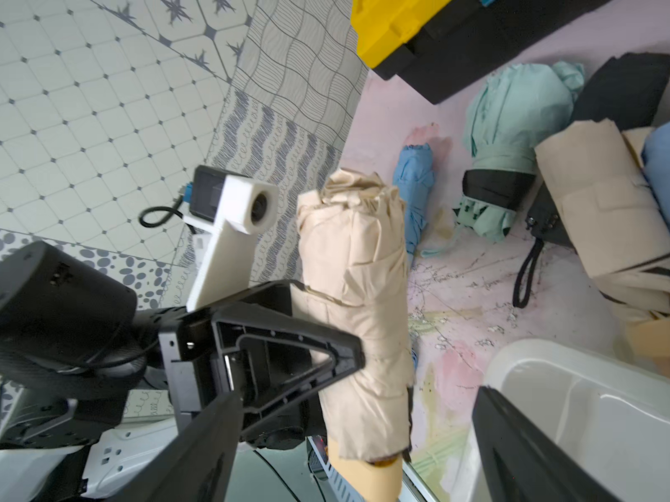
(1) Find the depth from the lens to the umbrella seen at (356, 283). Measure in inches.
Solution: Roughly 5.7 inches from the viewpoint.
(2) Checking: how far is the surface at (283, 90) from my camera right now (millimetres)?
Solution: 616 millimetres or so.
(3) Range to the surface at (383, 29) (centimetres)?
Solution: Roughly 32.7 centimetres.
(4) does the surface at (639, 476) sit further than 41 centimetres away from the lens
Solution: no
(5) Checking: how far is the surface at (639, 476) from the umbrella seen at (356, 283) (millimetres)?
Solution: Approximately 256 millimetres.
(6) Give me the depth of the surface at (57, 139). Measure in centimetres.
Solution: Roughly 47.1 centimetres from the viewpoint.
